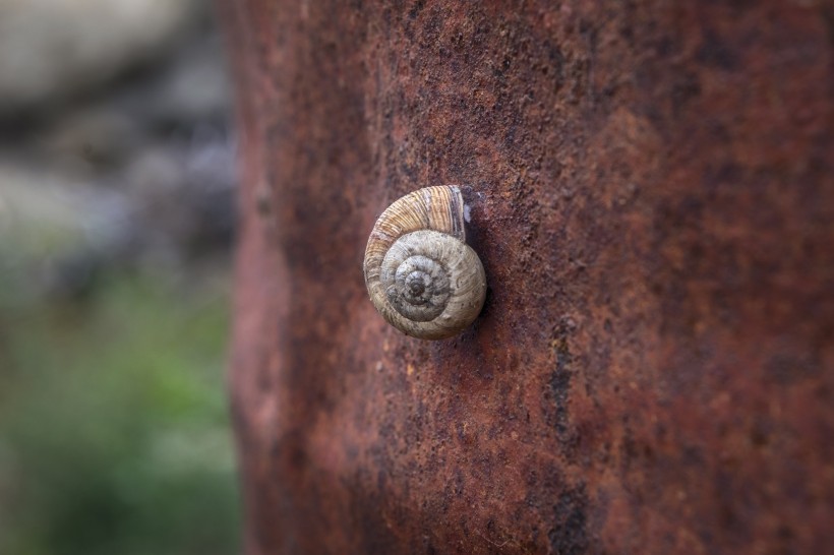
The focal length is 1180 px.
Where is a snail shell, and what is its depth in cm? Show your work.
Pixel: (425, 265)
Opposite edges: (417, 190), (433, 338)
Span in pixels = sqrt((433 - 417)**2 + (338 - 190)**2) = 149 px
Physical span ~ 1.5 cm
Depth = focal length * physical span / span in pixels = 1180 * 1.5 / 149 = 11.9 cm
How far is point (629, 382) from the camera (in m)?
0.10
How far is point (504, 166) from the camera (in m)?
0.12
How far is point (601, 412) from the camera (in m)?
0.11
